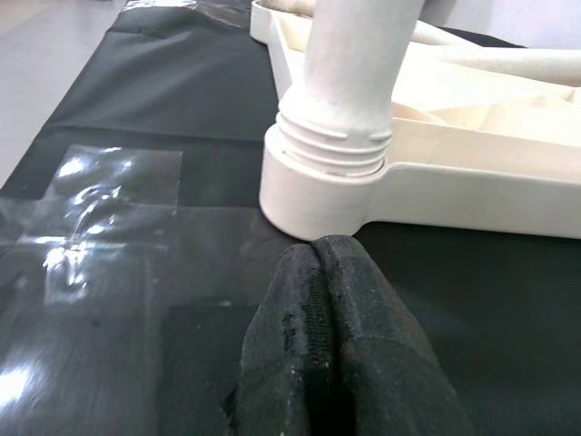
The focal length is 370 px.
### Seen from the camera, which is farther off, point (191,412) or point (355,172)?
point (355,172)

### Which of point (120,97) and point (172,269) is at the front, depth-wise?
point (172,269)

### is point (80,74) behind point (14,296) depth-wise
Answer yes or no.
yes

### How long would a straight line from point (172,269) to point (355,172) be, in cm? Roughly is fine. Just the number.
9

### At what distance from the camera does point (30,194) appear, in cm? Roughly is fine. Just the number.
16

